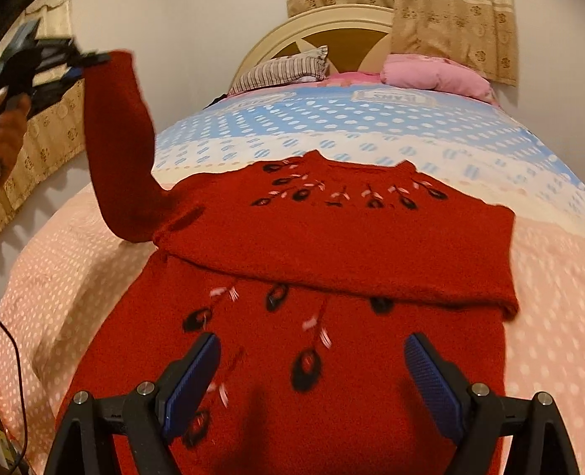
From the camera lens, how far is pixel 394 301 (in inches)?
6.92

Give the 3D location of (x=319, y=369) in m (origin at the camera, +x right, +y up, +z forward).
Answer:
(0.016, -0.082, 0.146)

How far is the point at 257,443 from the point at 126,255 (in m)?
0.299

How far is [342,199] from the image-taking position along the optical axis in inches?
11.64

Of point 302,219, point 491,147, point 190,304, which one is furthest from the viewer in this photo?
point 491,147

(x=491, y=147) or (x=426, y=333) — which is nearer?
(x=426, y=333)

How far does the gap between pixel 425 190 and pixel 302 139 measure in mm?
272

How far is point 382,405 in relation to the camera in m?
0.119

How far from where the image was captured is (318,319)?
176 mm

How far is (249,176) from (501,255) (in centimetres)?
34.8

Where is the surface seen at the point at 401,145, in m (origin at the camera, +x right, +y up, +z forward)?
(0.188, 0.168, 0.405)

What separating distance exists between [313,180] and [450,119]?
0.516m

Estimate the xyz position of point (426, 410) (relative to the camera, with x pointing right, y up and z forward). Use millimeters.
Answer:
(77, -99, 109)

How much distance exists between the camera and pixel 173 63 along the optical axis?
1731mm

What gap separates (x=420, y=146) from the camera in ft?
1.284

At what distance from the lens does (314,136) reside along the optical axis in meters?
0.480

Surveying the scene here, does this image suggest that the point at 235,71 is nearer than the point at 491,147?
No

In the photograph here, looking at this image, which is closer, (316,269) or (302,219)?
(316,269)

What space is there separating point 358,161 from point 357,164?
0.084 ft

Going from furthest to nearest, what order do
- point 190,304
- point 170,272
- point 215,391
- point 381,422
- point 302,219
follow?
point 302,219
point 170,272
point 190,304
point 215,391
point 381,422

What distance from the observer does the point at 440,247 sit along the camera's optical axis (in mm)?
208

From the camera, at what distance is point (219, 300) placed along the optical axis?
20.4 centimetres

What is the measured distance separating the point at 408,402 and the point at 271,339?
101mm
